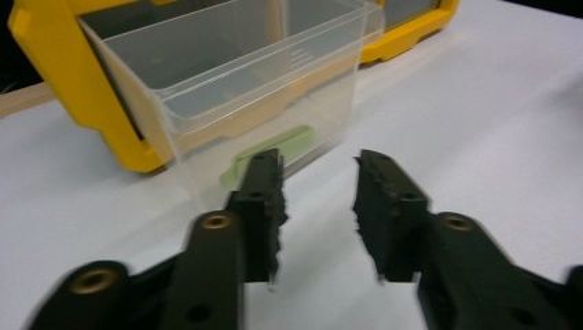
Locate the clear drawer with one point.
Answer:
(248, 88)

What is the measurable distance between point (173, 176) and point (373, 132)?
156 mm

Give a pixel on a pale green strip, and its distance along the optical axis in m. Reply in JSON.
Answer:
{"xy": [296, 142], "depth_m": 0.179}

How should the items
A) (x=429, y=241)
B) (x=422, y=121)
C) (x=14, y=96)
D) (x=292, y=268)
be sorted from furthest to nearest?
1. (x=14, y=96)
2. (x=422, y=121)
3. (x=292, y=268)
4. (x=429, y=241)

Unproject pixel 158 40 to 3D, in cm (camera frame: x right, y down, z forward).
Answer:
(-7.5, -7.0, 16.7)

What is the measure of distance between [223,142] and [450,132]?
0.609 feet

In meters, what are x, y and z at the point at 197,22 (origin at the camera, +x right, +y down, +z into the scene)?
(-0.055, -0.083, 0.173)

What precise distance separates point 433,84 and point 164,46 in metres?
0.238

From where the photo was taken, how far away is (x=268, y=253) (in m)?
0.081

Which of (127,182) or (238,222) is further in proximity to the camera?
(127,182)

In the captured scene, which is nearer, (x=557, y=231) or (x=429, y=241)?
(x=429, y=241)

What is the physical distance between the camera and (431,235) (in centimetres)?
7.1

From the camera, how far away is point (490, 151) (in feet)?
0.718

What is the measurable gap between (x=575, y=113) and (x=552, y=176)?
0.295ft

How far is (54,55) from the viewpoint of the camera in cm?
13.8

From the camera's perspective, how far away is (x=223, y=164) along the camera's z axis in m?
0.147

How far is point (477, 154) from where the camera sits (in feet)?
0.715

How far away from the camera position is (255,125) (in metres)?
0.146

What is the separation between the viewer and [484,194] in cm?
19.2
